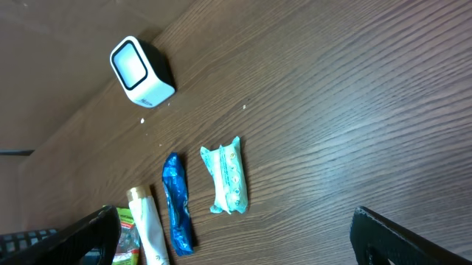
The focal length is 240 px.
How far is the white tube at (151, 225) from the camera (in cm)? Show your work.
Real size ~ 4.4 cm
Edge pixels: (138, 230), (160, 223)
Size in the image = sqrt((160 - 138)**2 + (230 - 223)**2) = 23 px
Depth = focal length * real size / size in the image = 240 * 4.4 / 23 = 45.9 cm
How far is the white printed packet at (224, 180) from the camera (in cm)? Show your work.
Real size ~ 10.8 cm
Edge pixels: (220, 146), (229, 214)
Size in the image = sqrt((229 - 220)**2 + (214 - 146)**2) = 69 px
Depth = focal length * real size / size in the image = 240 * 10.8 / 69 = 37.6 cm
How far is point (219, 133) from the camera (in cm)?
43.9
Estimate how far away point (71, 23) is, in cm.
47.1
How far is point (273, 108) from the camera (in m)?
0.387
